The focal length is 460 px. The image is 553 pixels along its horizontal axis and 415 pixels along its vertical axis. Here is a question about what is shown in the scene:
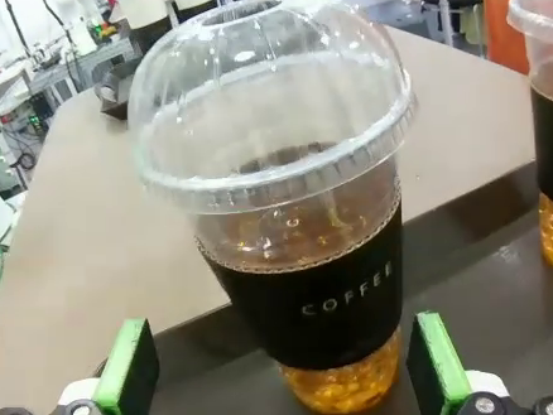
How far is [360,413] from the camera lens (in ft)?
0.676

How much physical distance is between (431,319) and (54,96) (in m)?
2.696

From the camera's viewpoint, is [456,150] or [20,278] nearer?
[456,150]

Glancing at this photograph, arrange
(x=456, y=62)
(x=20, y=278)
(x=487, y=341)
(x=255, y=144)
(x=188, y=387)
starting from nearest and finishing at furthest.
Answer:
1. (x=255, y=144)
2. (x=487, y=341)
3. (x=188, y=387)
4. (x=20, y=278)
5. (x=456, y=62)

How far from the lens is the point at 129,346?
0.121 meters

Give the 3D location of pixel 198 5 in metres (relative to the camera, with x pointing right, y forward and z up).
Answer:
(-0.144, 0.773, 0.368)

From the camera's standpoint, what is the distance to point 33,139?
2.668m

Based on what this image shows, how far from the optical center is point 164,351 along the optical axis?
248 millimetres

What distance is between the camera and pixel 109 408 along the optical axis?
98 millimetres

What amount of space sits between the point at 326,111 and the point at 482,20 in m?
3.034

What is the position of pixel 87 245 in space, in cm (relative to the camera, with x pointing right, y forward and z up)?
(-17.7, 40.5, -3.6)

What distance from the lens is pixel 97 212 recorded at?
45.4 centimetres

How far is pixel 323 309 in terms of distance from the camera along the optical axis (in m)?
0.144

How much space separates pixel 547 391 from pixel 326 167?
0.169 metres

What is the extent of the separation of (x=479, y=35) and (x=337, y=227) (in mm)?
3076

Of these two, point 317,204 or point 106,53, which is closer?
point 317,204

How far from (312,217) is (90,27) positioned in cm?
259.1

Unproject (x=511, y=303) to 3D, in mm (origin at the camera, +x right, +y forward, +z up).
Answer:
(130, 227, -54)

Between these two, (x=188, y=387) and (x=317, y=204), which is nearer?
(x=317, y=204)

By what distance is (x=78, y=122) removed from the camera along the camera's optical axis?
72.8 centimetres

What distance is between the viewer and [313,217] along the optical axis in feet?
0.395

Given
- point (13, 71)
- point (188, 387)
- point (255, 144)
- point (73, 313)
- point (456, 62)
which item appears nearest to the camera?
point (255, 144)

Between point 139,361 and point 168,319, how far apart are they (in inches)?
7.23
